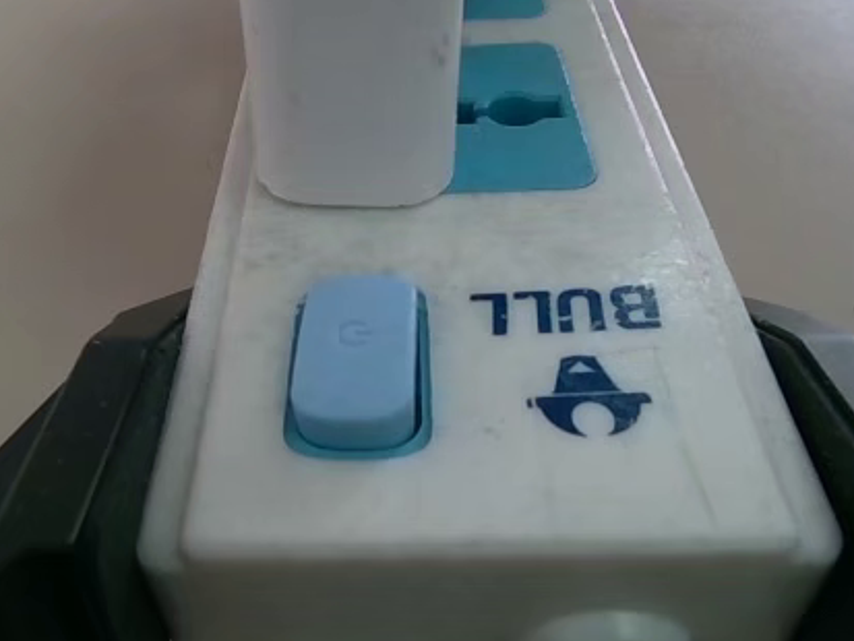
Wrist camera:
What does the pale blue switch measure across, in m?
0.01
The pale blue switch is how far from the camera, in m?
0.07
